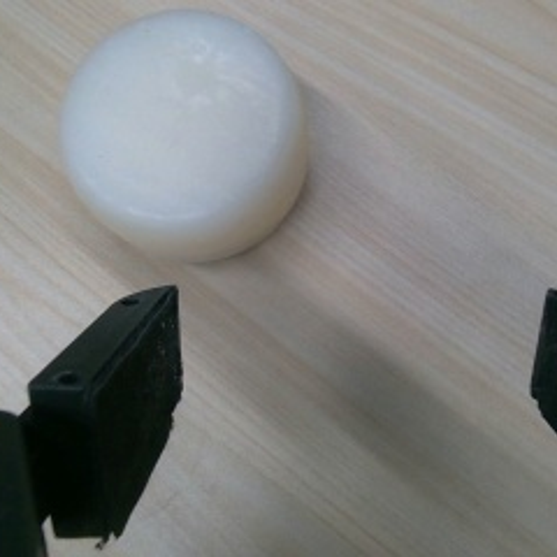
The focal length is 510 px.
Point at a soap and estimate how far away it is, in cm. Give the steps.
Location: (182, 131)
Opposite edges: (61, 135), (307, 135)
Size in pixels = 307 - 61 = 246 px
Actual size ≈ 6.3 cm
Depth = focal length · actual size / size in pixels = 510 · 6.3 / 246 = 13.1 cm
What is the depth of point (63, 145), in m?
0.129
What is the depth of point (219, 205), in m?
0.125
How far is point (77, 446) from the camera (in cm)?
6.5
